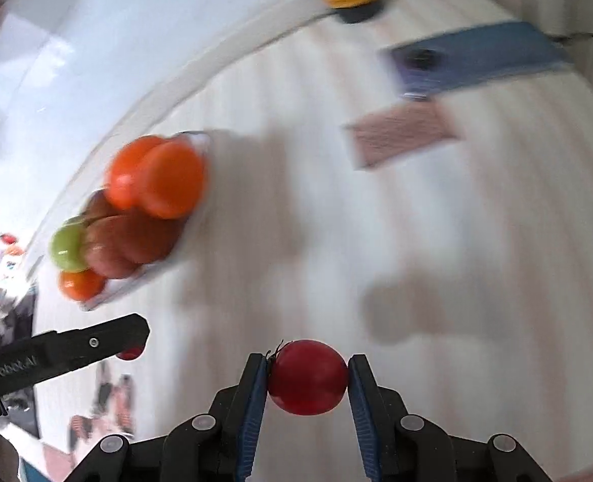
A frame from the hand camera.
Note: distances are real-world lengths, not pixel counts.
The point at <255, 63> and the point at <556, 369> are 16.1 inches apart.
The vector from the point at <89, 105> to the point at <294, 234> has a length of 15.2 inches.
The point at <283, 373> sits 4.1 inches from the camera.
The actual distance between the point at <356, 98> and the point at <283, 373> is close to 8.8 inches.
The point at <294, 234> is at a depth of 8.9 inches.
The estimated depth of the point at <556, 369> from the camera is 4.5 inches.
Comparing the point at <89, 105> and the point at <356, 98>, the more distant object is the point at <89, 105>.
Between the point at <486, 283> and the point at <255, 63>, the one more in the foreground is the point at <486, 283>.
